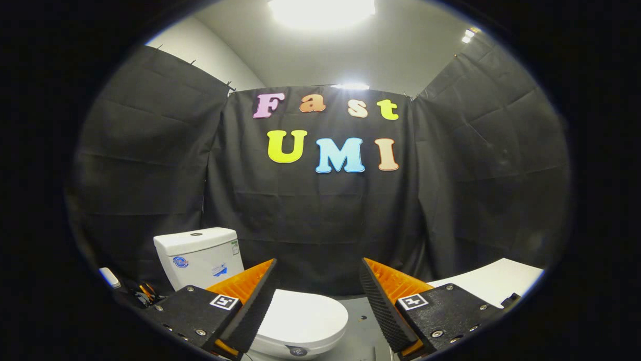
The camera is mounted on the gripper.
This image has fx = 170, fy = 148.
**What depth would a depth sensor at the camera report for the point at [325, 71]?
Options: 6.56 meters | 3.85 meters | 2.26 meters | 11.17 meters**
2.26 meters

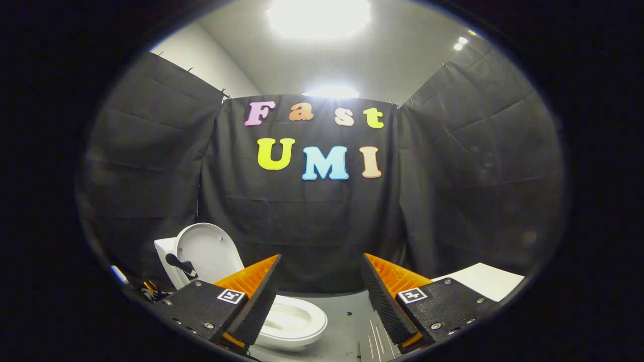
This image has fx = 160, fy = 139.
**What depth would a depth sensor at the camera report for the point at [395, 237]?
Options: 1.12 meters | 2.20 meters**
1.12 meters

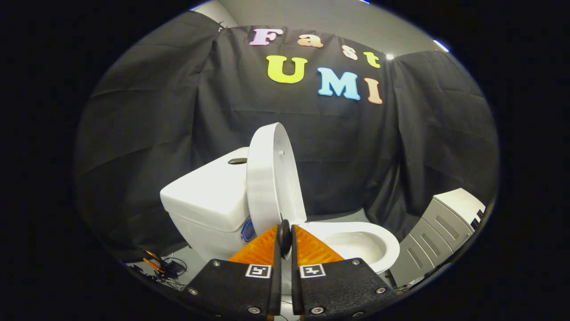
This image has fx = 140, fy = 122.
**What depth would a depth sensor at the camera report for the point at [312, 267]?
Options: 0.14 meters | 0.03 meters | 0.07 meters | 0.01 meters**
0.07 meters

